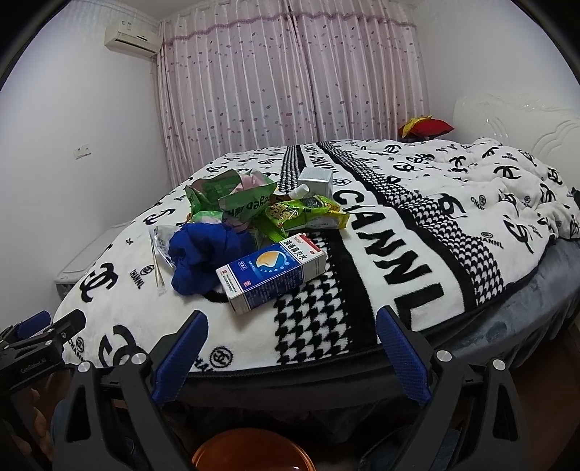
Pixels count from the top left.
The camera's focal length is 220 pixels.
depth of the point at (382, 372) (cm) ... 21
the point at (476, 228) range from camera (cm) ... 30
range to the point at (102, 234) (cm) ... 117
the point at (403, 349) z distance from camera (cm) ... 8
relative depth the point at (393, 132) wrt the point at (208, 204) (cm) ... 172
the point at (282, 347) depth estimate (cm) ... 21
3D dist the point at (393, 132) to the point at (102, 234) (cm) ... 290
